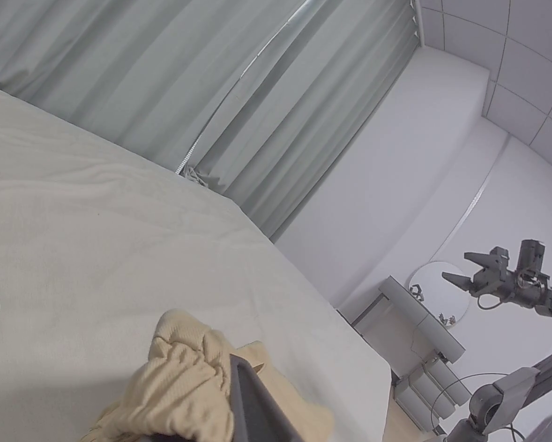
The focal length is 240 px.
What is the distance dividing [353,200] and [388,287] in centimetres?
87.2

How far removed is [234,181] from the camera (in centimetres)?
172.6

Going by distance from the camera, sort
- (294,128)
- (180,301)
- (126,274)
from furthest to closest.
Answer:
(294,128), (180,301), (126,274)

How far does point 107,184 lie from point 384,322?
107.80 inches

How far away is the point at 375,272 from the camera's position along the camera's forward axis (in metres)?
2.50

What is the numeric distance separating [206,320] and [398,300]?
2.20m

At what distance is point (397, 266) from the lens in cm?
245.4

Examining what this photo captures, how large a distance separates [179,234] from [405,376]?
2.72 m

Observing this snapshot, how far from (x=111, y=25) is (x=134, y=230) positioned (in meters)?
0.89

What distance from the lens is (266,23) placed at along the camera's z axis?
112.5 cm

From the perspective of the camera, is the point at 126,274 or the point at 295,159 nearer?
the point at 126,274

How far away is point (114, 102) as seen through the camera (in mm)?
871

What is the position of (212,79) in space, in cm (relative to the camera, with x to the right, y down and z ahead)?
(-29.7, -73.8, 112.6)

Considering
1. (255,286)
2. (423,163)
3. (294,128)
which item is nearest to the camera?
(255,286)

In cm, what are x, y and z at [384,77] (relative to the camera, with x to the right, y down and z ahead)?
(106.9, -132.1, 208.3)

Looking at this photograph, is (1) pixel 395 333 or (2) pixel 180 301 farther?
(1) pixel 395 333

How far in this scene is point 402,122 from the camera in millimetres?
2224

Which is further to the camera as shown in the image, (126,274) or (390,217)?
(390,217)

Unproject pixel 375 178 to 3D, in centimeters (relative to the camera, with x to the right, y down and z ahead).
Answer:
(93.5, -39.6, 225.9)

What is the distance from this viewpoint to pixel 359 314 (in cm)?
248.9

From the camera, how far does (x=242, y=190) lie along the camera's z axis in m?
1.82

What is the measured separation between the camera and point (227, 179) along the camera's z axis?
1625 millimetres

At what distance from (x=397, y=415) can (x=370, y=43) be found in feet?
9.82
